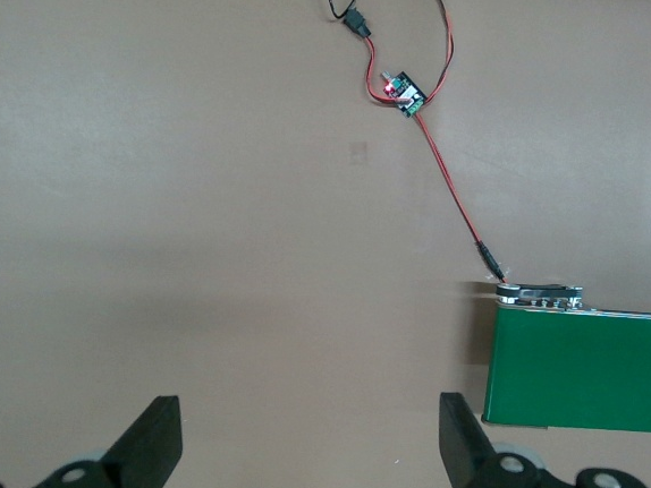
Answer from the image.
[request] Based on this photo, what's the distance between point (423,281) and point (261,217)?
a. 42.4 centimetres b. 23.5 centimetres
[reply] b
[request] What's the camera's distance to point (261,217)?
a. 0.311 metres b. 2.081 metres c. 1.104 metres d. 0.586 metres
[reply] d
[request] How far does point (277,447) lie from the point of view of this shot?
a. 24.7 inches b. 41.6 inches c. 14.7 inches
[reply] a
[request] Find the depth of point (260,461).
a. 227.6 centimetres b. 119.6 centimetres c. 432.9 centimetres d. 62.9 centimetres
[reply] d
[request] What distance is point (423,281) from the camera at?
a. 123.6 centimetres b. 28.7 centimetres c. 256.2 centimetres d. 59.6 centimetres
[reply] d
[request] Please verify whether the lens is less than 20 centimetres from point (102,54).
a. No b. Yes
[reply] a
